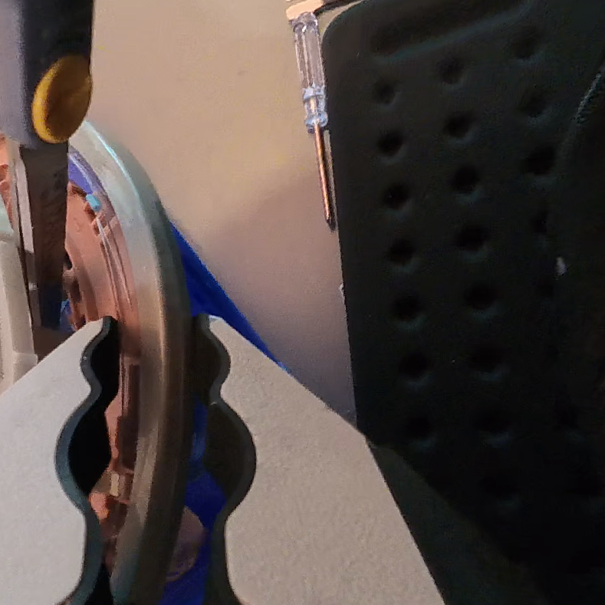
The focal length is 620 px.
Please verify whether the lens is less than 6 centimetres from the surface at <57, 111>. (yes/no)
no

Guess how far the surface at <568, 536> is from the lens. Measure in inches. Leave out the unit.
8.3

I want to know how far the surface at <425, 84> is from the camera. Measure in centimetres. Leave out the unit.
26.0

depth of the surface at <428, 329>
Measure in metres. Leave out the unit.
0.238

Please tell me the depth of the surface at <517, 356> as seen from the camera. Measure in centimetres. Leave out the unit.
22.9

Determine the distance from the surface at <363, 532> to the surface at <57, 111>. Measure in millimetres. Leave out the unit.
95

